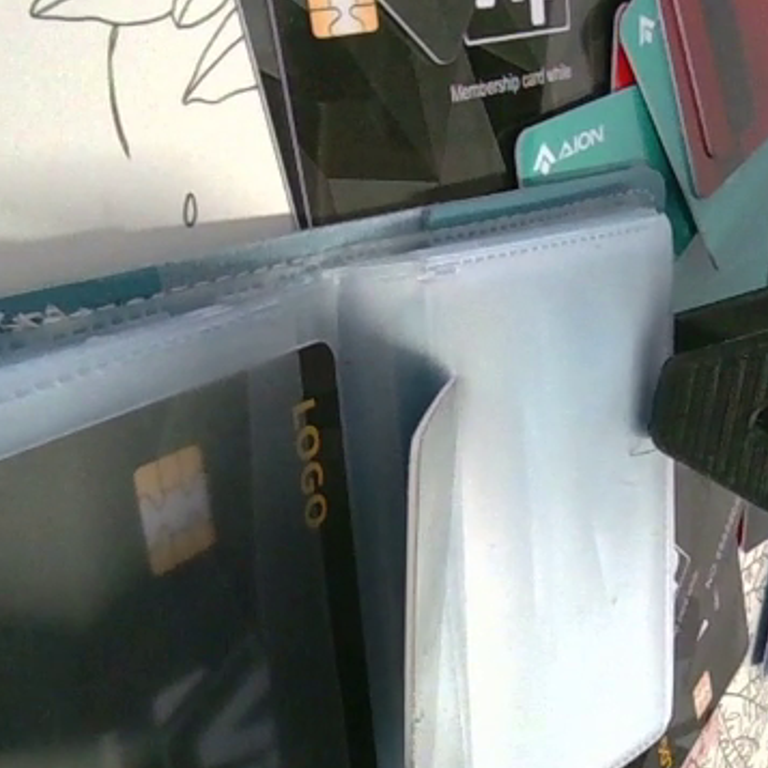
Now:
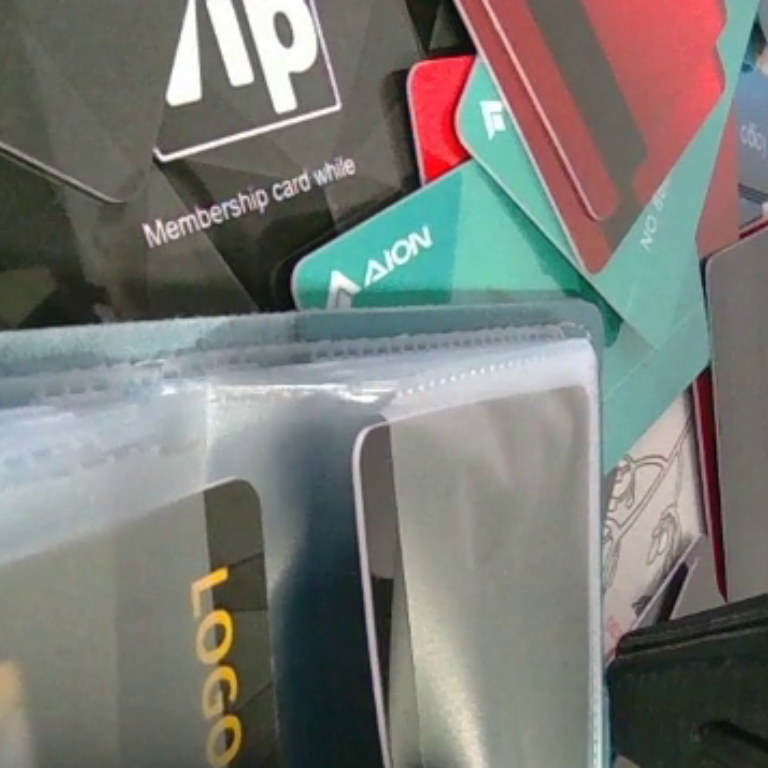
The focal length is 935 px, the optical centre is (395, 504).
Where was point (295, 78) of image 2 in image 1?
[547, 3]
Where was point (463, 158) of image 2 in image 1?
[632, 76]
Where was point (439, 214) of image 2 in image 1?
[612, 118]
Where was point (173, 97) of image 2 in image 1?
[479, 2]
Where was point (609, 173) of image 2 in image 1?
[727, 121]
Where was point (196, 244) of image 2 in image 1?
[476, 106]
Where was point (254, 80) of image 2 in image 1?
[524, 0]
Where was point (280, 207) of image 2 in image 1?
[524, 92]
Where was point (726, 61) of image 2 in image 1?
out of view
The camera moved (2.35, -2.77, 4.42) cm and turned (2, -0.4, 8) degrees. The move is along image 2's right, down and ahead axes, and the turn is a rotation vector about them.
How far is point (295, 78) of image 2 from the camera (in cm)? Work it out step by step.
Match in image 1: (547, 3)
Lens distortion: small
Corrected for the turn = (547, 3) rotated by (-2, 0.4, -8) degrees = (483, 27)
Shift in x = 483 - 295 = 188 px
Pixels from centre = 483 - 395 = 88 px
Depth = (focal length * move right - pixels from centre * move ahead) / shift = (935 * 2.35 - 88 * 4.42) / 188 = (2197.25 - 388.96) / 188 = 1808.29 / 188 = 9.6 cm
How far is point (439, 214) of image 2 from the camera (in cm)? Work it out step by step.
Match in image 1: (612, 118)
Lens distortion: small
Corrected for the turn = (612, 118) rotated by (-2, 0.4, -8) degrees = (563, 129)
Shift in x = 563 - 439 = 124 px
Pixels from centre = 563 - 395 = 168 px
Depth = (focal length * move right - pixels from centre * move ahead) / shift = (935 * 2.35 - 168 * 4.42) / 124 = (2197.25 - 742.56) / 124 = 1454.69 / 124 = 11.7 cm
